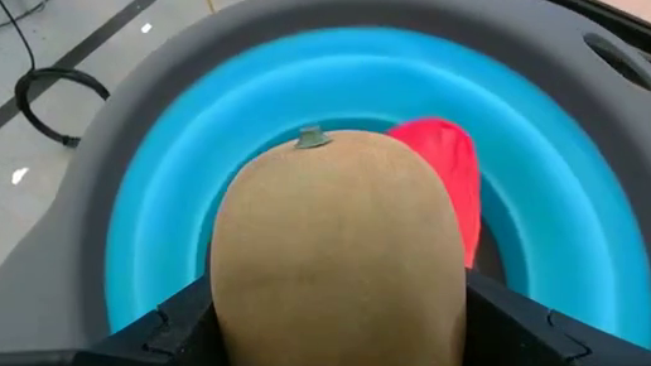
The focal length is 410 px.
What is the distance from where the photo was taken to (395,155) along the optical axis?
75 mm

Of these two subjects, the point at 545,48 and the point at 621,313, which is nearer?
the point at 621,313

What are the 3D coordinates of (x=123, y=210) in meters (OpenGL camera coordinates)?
(-0.064, -0.009, -0.126)

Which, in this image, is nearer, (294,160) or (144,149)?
(294,160)

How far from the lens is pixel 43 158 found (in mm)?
1275

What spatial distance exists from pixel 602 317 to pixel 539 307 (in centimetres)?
8.5

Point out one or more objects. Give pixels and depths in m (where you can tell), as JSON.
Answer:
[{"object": "red-orange mango", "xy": [447, 171]}, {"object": "brown kiwi", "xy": [334, 273], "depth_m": 0.065}]

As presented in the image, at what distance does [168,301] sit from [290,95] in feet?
0.396

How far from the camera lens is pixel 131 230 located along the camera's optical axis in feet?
0.415

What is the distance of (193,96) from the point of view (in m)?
0.153

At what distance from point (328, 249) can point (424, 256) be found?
0.054ft

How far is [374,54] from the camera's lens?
0.584 feet

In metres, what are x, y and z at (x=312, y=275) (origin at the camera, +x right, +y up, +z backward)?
(-0.002, -0.015, -0.065)

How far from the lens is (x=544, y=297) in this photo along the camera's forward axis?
162mm

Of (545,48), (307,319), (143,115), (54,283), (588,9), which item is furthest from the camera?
(588,9)

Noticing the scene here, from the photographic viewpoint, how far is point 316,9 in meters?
0.164

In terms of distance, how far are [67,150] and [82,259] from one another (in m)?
1.429

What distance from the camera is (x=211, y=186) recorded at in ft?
0.545
